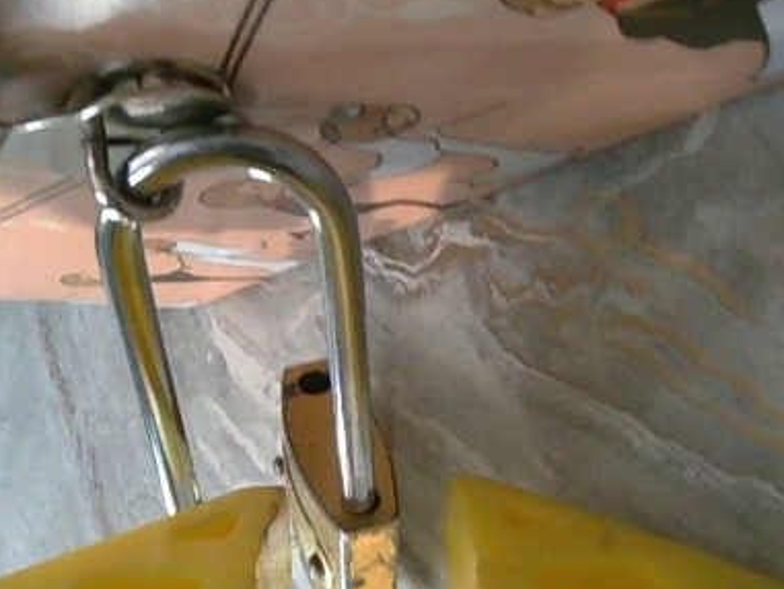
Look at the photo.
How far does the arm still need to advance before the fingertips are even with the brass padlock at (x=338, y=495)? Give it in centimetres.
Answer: 1.1 cm
